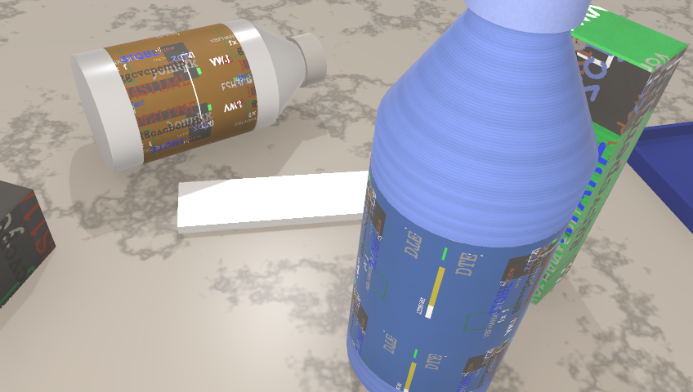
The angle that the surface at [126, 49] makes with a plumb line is 83 deg.
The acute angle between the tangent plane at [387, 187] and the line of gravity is 0 deg.
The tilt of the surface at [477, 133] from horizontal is 60 deg.
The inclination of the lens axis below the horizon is 44 deg.
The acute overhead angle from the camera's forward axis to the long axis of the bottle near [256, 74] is 53 deg.
